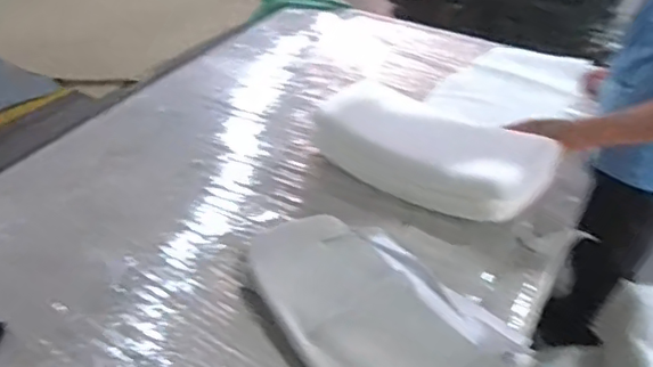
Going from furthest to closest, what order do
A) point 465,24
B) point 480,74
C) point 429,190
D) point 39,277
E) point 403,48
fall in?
point 465,24 → point 403,48 → point 480,74 → point 429,190 → point 39,277

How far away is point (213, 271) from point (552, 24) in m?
1.971

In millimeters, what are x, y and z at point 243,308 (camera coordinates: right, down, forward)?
(-133, 199, 1014)

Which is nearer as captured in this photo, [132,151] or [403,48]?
[132,151]

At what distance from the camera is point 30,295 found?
0.955m

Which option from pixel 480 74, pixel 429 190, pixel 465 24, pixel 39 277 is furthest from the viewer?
pixel 465 24

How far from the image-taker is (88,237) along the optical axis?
1.075 meters

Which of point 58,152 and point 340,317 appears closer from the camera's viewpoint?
point 340,317

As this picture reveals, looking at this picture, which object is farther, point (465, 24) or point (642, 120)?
point (465, 24)

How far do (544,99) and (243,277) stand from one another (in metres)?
0.953

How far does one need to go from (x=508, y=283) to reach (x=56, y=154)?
0.911 metres

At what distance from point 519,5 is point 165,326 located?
2110 millimetres

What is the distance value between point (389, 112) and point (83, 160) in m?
0.634

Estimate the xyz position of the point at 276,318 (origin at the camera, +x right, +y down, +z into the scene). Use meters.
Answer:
(-0.080, 0.213, 1.011)

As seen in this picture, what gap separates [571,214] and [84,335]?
0.941 meters

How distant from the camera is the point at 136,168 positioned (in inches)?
52.39

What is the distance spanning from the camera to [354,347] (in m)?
0.983

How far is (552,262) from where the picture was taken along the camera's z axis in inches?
46.40

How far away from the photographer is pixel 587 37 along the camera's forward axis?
97.44 inches

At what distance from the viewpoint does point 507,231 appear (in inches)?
47.77

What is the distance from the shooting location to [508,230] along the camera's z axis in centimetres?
121.3

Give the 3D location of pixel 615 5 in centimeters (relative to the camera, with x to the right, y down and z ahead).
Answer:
(98.9, -61.8, 239.9)

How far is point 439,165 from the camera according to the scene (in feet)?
4.139
